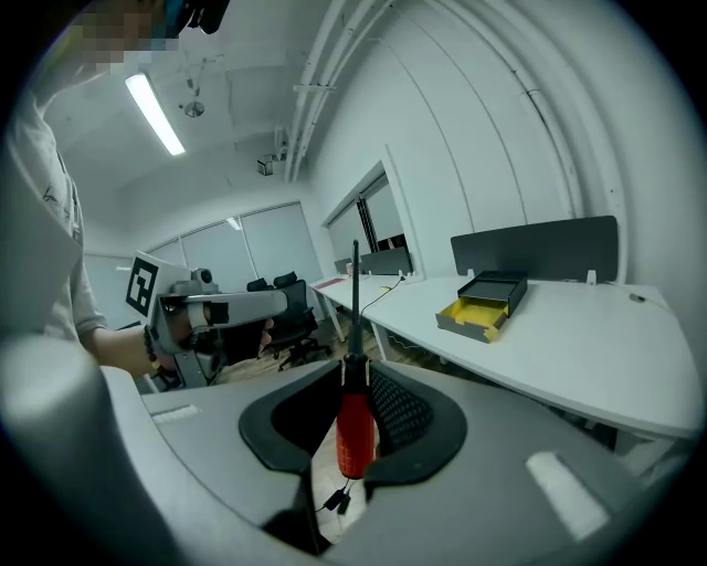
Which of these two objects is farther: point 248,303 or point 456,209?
point 456,209

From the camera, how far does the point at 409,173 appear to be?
1.084 metres

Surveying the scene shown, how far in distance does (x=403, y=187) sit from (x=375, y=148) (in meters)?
0.502

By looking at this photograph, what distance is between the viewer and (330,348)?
1.974 m

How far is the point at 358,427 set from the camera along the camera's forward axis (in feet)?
0.309

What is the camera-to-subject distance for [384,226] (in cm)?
183.6

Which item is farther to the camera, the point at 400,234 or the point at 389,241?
the point at 389,241

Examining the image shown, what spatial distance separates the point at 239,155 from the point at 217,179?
655 millimetres

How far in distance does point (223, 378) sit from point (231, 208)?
280.3 cm

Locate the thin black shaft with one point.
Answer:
(354,291)

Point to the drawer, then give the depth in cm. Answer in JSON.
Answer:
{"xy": [477, 315], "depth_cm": 50.2}

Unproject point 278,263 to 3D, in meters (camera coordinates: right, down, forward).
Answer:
(-1.408, -0.281, 2.892)

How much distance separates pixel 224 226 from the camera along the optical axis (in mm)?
2450

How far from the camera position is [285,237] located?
9.611ft

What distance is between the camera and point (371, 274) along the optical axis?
1932 mm

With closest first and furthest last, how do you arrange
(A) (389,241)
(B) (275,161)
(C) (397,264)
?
(C) (397,264) → (A) (389,241) → (B) (275,161)

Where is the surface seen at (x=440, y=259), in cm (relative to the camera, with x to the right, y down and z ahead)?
(61.5, -14.4, 113.3)

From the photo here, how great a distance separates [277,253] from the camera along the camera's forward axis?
2880 millimetres

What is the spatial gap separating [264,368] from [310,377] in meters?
2.439
